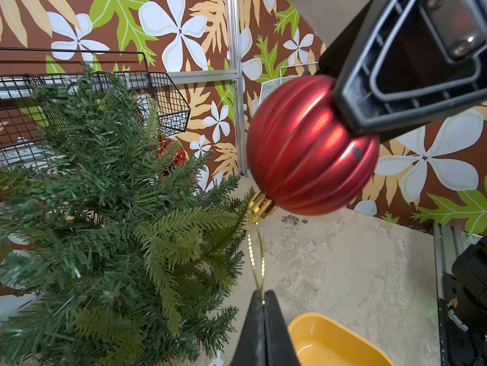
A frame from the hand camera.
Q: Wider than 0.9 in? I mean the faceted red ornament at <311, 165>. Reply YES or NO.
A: YES
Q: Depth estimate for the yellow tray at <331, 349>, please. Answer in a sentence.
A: The distance from the camera to the yellow tray at <331, 349> is 13.6 in.
